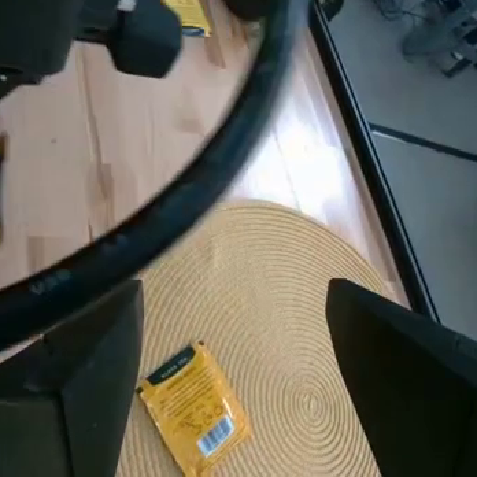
the yellow paper sachet located at (187,395) separation from fingertips: 21.4 cm
